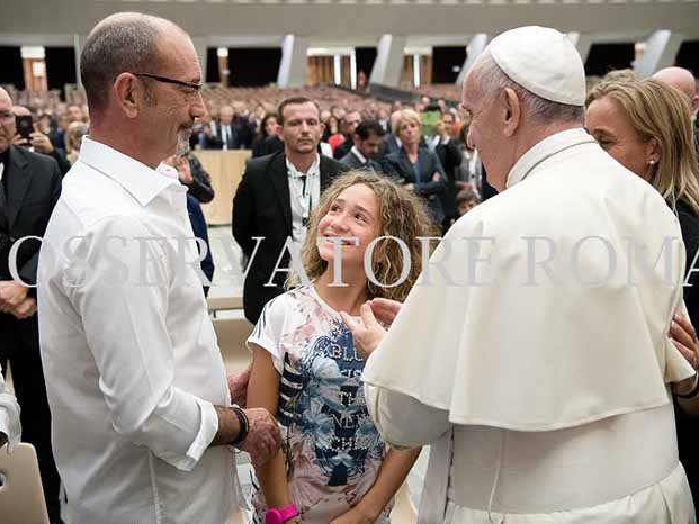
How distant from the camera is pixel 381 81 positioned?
106 feet

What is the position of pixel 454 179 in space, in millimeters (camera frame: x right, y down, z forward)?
(1027, -811, 7940)

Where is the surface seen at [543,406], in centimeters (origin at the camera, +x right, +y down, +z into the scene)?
(36, 27, 151)

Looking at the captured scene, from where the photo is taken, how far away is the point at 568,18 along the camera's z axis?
1167 inches

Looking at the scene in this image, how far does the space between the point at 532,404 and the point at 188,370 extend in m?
0.76

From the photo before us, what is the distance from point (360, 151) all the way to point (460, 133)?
196cm

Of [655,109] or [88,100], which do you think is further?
[655,109]

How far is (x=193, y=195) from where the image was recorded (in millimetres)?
5540

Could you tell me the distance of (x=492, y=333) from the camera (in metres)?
1.54

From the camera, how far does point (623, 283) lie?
1.55 m

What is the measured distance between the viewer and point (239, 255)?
9.34 m

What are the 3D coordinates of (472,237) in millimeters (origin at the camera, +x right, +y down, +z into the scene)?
(233, -46, 1536)

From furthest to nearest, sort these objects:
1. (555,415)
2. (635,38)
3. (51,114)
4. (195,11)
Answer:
1. (635,38)
2. (195,11)
3. (51,114)
4. (555,415)

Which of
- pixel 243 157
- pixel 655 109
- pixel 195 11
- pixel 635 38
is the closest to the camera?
pixel 655 109

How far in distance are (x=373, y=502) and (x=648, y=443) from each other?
2.95ft

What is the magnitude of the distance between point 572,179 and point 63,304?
1.07 metres

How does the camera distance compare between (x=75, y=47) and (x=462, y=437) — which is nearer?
(x=462, y=437)

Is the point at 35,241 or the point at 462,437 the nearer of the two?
the point at 462,437

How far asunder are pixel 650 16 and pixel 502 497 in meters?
32.3

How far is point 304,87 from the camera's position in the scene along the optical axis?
31.1 metres

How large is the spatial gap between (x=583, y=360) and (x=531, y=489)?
0.27 metres

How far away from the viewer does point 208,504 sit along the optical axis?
1.86m

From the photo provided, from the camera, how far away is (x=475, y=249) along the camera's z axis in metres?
1.54
